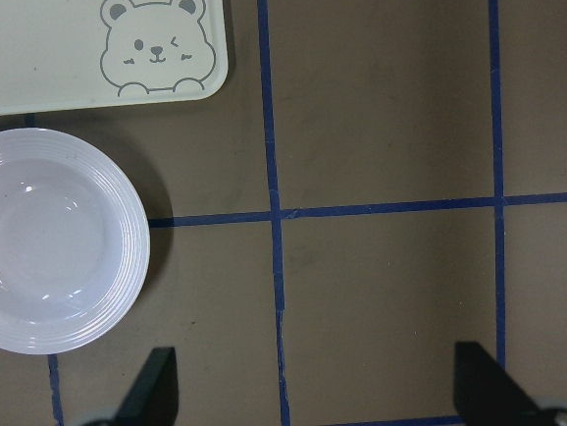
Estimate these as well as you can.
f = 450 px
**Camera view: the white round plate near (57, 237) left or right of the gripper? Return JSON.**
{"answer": "left"}

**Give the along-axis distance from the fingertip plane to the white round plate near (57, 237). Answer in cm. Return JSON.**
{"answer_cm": 31.1}

